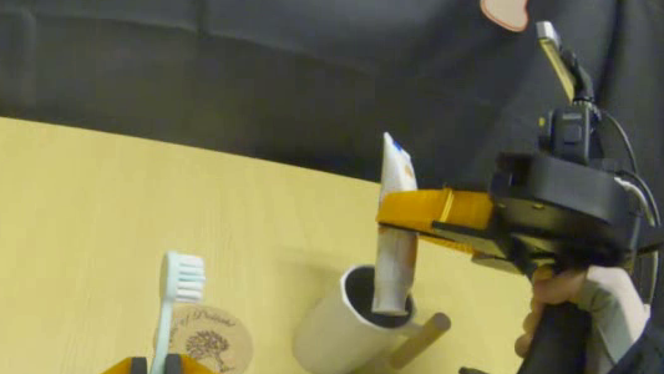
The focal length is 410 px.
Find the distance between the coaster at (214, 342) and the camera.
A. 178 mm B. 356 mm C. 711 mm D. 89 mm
B. 356 mm

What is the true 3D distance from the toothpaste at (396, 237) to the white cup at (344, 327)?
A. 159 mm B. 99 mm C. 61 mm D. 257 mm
B. 99 mm

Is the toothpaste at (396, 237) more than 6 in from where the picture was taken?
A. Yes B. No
A. Yes

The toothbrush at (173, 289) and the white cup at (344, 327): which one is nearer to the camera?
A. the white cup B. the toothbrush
B. the toothbrush

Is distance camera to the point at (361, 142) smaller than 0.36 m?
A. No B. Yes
A. No

